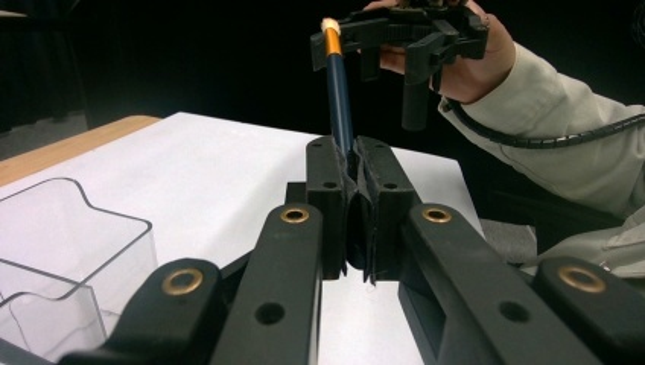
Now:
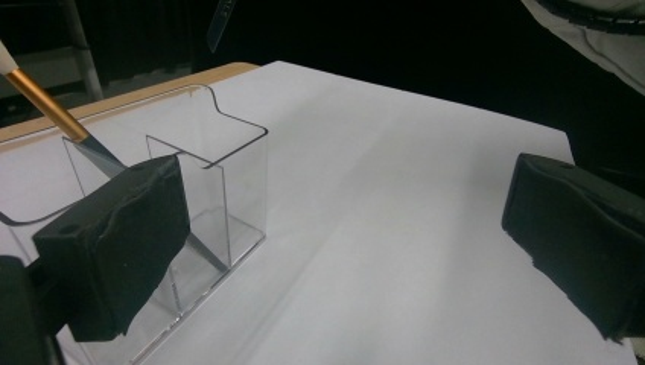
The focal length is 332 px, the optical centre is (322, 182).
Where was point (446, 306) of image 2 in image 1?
out of view
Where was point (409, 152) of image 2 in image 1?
hidden
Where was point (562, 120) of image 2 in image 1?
[454, 147]
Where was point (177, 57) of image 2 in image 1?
[67, 104]
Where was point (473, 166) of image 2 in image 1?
hidden
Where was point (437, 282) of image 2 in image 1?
[360, 349]
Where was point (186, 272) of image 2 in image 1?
out of view
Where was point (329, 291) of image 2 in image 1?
out of view
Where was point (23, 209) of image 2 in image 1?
out of view
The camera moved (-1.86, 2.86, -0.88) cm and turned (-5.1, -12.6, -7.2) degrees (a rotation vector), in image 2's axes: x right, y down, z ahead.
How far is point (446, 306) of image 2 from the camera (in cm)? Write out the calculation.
In image 1: out of view, so can't triangulate
Depth ≈ 21.3 cm
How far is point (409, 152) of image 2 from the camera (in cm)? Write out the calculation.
In image 1: hidden, so can't triangulate
Depth ≈ 38.4 cm
